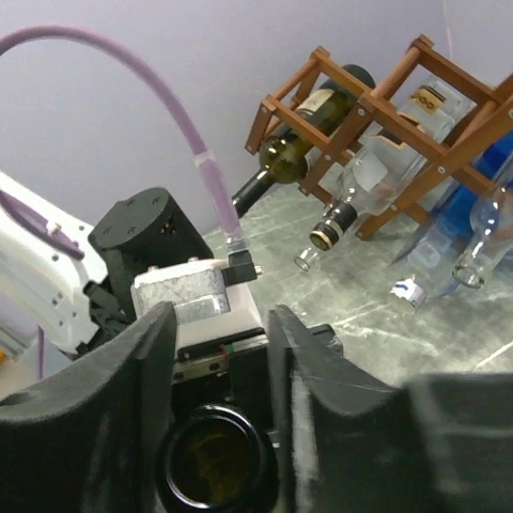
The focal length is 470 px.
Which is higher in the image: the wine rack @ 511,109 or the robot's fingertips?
The wine rack @ 511,109
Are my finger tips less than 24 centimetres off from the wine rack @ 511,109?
No
